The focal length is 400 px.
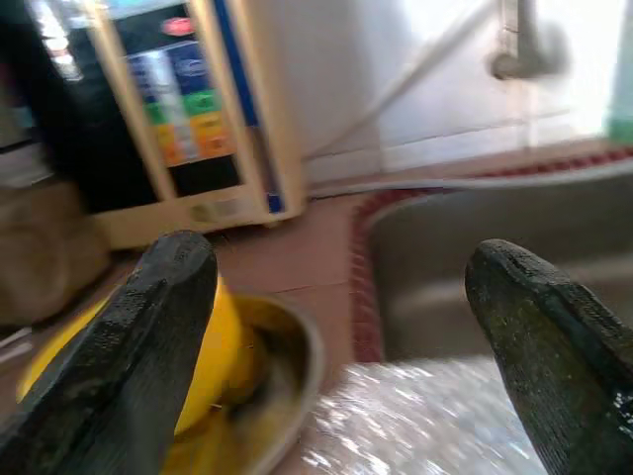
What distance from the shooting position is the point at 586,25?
1.535ft

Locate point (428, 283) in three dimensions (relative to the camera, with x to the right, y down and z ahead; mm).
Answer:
(139, 59, 508)

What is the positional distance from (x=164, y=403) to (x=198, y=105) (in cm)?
34.3

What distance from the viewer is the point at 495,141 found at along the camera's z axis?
532 mm

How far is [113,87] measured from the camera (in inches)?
14.20

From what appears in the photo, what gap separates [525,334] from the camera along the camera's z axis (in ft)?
0.253

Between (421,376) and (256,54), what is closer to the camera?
(421,376)

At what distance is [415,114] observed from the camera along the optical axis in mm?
522

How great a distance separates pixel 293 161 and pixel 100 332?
377 millimetres

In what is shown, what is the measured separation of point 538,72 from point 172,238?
54.4 cm

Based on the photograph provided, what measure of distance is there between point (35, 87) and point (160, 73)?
0.122 meters

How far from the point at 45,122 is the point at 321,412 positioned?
389 millimetres

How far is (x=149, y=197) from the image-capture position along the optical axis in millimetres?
405

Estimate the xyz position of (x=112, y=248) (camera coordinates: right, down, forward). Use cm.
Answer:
(-22.7, 1.3, 43.3)

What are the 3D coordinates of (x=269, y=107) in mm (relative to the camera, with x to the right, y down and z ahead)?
(-47, -122, 374)

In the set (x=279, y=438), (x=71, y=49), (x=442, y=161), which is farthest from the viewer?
(x=442, y=161)

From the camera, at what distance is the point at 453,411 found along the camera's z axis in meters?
0.151

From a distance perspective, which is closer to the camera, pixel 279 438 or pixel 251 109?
pixel 279 438

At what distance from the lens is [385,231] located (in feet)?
1.522

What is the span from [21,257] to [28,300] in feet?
0.126

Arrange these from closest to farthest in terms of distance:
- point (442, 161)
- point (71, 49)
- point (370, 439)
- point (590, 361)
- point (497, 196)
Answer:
point (590, 361)
point (370, 439)
point (71, 49)
point (497, 196)
point (442, 161)

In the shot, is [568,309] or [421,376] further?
[421,376]

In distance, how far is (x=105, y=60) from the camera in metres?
0.351
